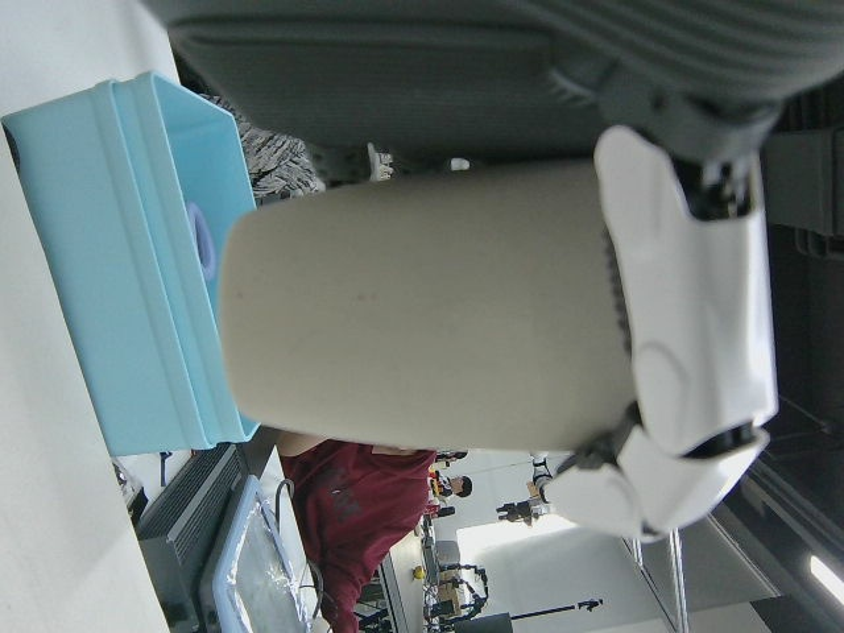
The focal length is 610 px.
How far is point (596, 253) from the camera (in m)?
0.101
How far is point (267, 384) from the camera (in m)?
0.125
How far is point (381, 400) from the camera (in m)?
0.116
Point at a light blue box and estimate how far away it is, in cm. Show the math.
Pixel: (115, 154)
Edge pixels: (106, 81), (216, 442)
Apparent span = √((216 - 106)² + (442 - 81)²) = 377 px
Physical span ≈ 31.2 cm
Depth = focal length × physical span / apparent span = 610 × 31.2 / 377 = 50.5 cm
